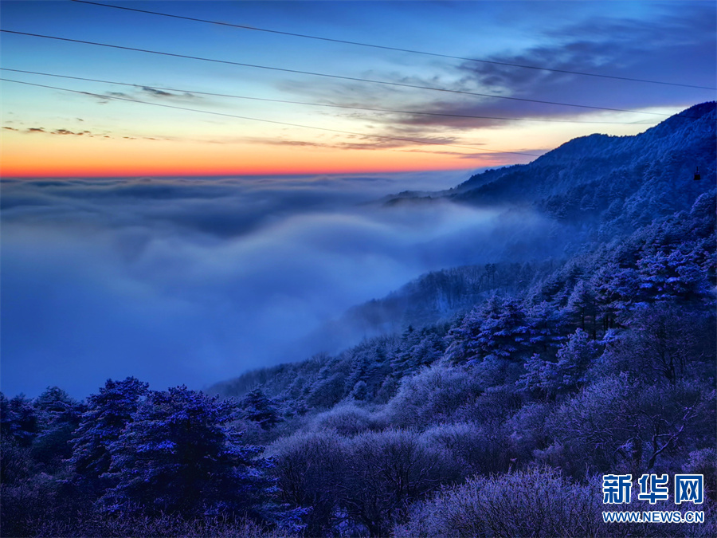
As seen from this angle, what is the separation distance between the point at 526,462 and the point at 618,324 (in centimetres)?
2964

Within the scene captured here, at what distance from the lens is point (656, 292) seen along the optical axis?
4638 centimetres

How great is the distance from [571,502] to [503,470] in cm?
1202

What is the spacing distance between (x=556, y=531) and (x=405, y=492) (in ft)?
39.6

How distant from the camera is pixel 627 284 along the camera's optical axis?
48000 mm

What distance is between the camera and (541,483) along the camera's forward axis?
1558cm

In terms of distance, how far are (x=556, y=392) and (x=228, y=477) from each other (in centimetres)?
2718

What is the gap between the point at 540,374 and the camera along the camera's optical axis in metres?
37.6

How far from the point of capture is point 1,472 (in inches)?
980

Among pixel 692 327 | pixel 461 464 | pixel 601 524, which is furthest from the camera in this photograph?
pixel 692 327

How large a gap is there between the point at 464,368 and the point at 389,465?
27.8m

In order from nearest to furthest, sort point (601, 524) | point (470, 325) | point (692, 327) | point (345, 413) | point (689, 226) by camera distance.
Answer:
point (601, 524), point (692, 327), point (345, 413), point (470, 325), point (689, 226)

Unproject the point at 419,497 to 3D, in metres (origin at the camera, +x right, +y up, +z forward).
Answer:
(3.15, -11.83, 24.22)

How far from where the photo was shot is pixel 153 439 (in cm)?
1862

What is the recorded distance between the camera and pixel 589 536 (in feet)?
42.7

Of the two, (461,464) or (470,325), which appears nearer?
(461,464)

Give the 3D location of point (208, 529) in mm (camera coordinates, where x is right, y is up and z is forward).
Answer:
(-5358, -9294, 16703)

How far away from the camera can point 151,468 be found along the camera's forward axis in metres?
18.3

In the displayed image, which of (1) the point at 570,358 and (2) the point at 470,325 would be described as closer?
(1) the point at 570,358

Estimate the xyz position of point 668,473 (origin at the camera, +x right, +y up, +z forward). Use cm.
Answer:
(1255, -828, 1894)

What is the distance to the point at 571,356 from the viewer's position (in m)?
37.3

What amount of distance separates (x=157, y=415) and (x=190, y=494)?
3.43 metres

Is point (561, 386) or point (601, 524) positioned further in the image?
point (561, 386)
